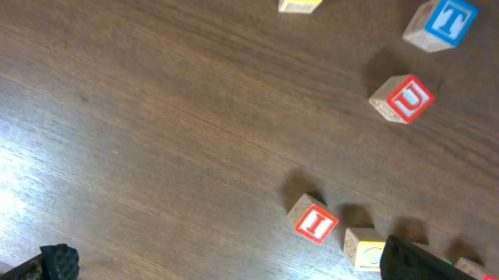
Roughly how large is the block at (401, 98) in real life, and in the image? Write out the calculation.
Physical span ≈ 3.9 cm
Endpoints: (385, 83), (418, 115)
Span in the image = √((418 - 385)² + (115 - 83)²) = 46 px
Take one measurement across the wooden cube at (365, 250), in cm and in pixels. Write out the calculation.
Physical span ≈ 3.9 cm
Endpoints: (365, 228), (365, 270)
Span in the image = 270 - 228 = 42 px
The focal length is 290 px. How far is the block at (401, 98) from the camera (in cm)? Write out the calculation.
Distance = focal length · physical span / span in the image = 290 · 3.9 / 46 = 24.6 cm
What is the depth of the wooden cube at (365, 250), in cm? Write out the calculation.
Distance = focal length · physical span / span in the image = 290 · 3.9 / 42 = 26.9 cm
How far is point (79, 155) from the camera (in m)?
0.290
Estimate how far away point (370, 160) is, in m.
0.280
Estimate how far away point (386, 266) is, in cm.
8.8
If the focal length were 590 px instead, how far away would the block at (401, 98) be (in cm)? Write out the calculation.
Distance = focal length · physical span / span in the image = 590 · 3.9 / 46 = 50.0 cm
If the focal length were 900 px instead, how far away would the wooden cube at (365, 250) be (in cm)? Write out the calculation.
Distance = focal length · physical span / span in the image = 900 · 3.9 / 42 = 83.6 cm
